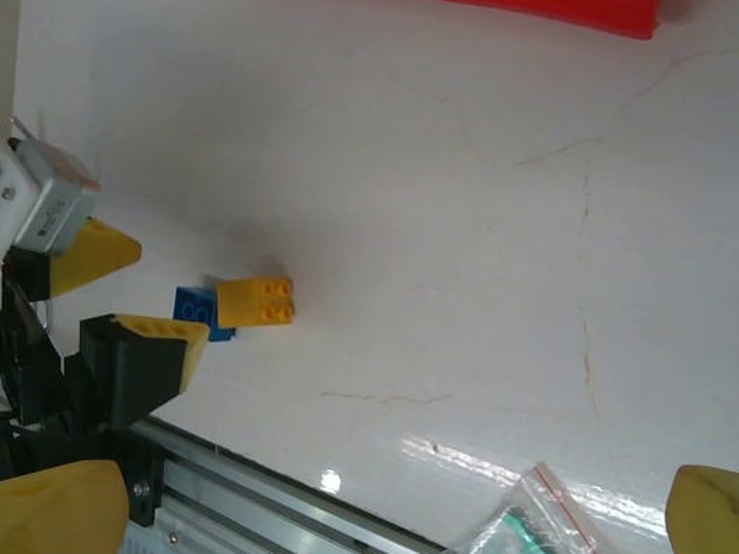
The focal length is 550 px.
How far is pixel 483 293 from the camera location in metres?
0.298

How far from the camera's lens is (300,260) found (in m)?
0.378

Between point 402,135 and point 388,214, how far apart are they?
0.048m

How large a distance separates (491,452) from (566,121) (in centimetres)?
17.7

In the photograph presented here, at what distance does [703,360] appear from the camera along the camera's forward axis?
235mm

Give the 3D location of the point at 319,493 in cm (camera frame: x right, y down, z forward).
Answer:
(-3.3, 14.6, 36.7)

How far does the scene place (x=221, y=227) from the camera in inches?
16.84

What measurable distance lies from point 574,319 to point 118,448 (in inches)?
15.95

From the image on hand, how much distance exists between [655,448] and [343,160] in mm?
243

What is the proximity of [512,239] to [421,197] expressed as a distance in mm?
62

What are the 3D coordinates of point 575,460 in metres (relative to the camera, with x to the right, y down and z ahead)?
(0.102, 0.091, 0.265)

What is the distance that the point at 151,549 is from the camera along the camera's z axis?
0.469 meters

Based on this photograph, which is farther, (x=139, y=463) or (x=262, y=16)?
(x=139, y=463)

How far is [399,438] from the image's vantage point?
1.070 ft

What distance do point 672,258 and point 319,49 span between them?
0.259 metres

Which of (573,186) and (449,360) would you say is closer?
(573,186)

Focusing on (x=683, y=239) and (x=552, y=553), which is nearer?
(x=683, y=239)

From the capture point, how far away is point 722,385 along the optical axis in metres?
0.230

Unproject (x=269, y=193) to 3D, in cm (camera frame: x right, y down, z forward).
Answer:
(-7.1, -5.9, 39.8)

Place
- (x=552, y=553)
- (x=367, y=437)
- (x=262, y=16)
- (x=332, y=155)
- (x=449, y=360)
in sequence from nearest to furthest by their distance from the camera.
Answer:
(x=552, y=553), (x=449, y=360), (x=367, y=437), (x=332, y=155), (x=262, y=16)

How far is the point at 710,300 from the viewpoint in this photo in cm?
23.4

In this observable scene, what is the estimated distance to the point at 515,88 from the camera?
292 millimetres

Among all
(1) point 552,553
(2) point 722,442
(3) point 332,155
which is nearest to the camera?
(2) point 722,442
